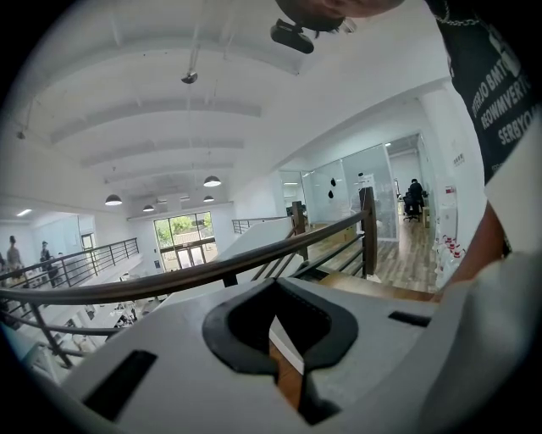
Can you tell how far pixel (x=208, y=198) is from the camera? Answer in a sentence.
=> Measured from the camera, pixel (x=208, y=198) is 613 centimetres away.
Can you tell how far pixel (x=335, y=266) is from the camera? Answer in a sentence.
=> Measured from the camera, pixel (x=335, y=266) is 244 centimetres away.
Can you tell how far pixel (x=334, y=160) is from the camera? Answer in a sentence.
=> Measured from the camera, pixel (x=334, y=160) is 369 centimetres away.
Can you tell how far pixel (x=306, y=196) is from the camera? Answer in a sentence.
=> Measured from the camera, pixel (x=306, y=196) is 461 centimetres away.
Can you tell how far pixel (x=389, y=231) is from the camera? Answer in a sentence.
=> Measured from the camera, pixel (x=389, y=231) is 268 centimetres away.
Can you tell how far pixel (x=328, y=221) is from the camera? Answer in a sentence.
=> Measured from the camera, pixel (x=328, y=221) is 441 centimetres away.
